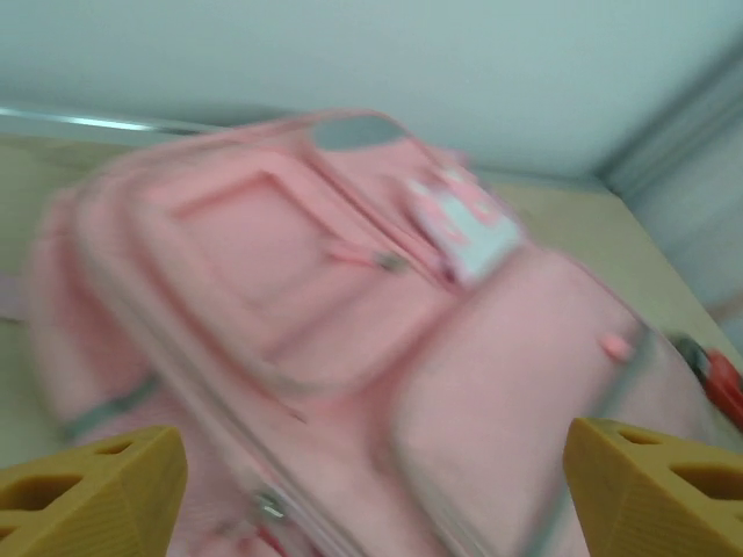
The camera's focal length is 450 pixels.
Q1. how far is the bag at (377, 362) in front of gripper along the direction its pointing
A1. ~0.108 m

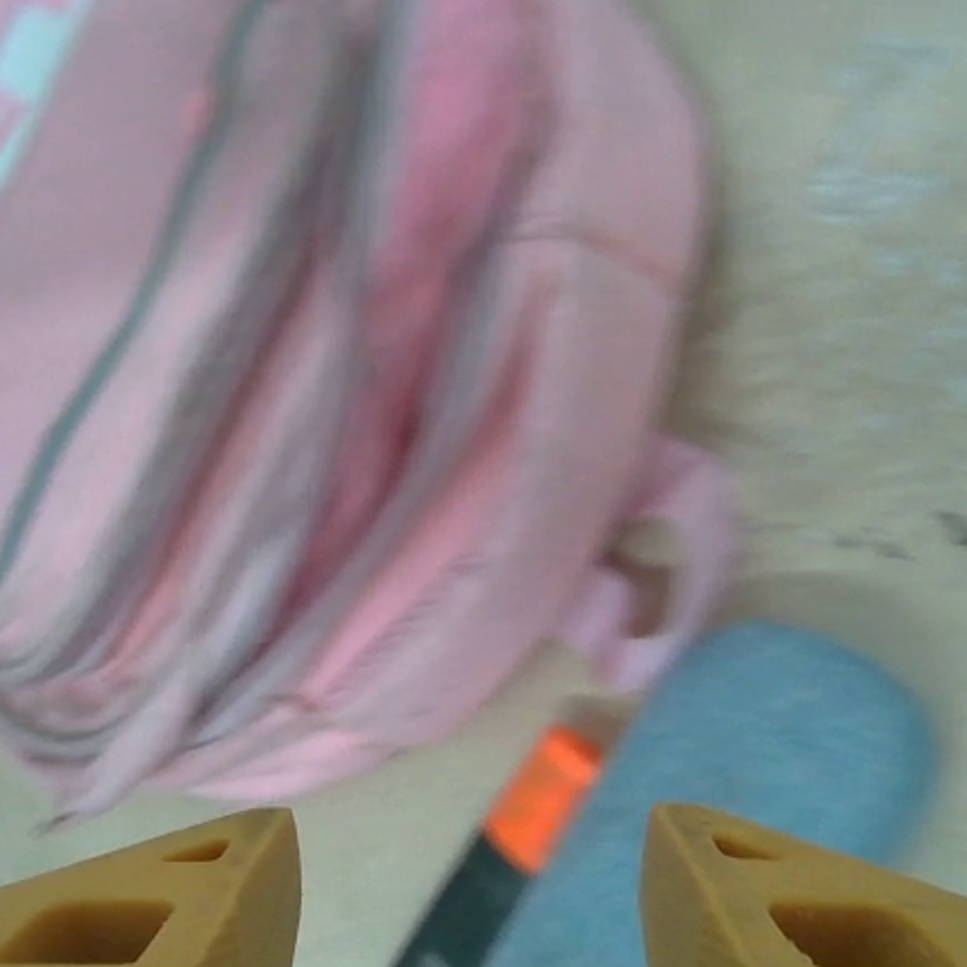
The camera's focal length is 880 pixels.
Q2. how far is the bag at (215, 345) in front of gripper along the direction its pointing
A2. ~0.156 m

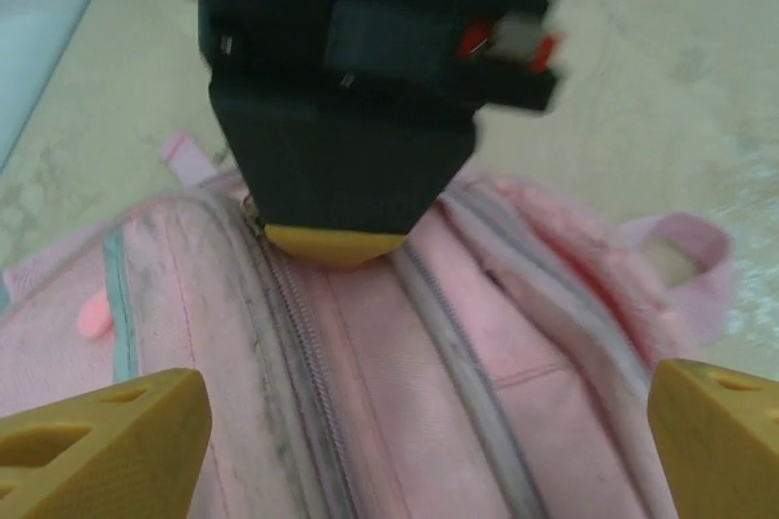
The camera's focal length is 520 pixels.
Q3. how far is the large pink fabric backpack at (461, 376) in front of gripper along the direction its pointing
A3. ~0.045 m

